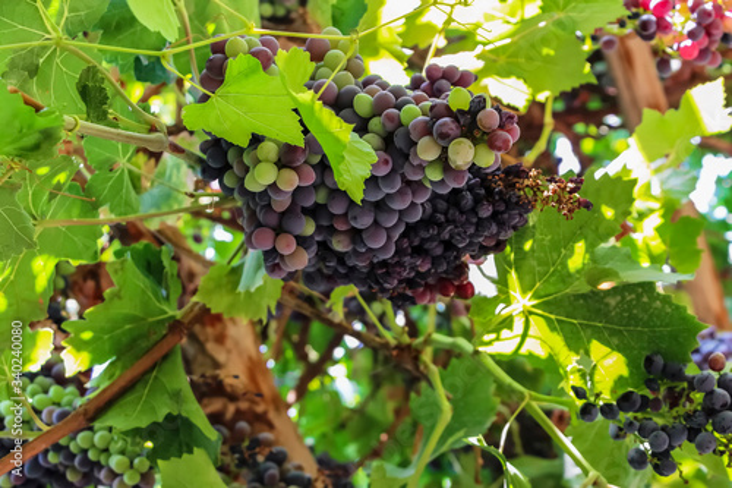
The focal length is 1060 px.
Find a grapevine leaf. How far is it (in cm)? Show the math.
Pixel: (615, 331)
Opposite edges: (532, 326), (703, 328)
Apparent span = sqrt((703 - 532)^2 + (328 - 326)^2) = 171 px
Real span ≈ 11.4 cm
Depth = focal length * real span / apparent span = 1060 * 11.4 / 171 = 70.7 cm
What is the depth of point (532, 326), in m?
0.734
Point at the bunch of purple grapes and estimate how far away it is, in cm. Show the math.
Pixel: (403, 186)
Opposite edges: (201, 145), (529, 210)
Apparent span = sqrt((529 - 201)^2 + (210 - 145)^2) = 334 px
Real span ≈ 19.5 cm
Depth = focal length * real span / apparent span = 1060 * 19.5 / 334 = 61.9 cm
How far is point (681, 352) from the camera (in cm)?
69.6
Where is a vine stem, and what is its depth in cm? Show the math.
Pixel: (132, 217)
Opposite edges: (35, 227), (239, 204)
Apparent span = sqrt((239 - 35)^2 + (227 - 204)^2) = 205 px
Real span ≈ 13.5 cm
Depth = focal length * real span / apparent span = 1060 * 13.5 / 205 = 69.8 cm
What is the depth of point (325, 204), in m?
0.628
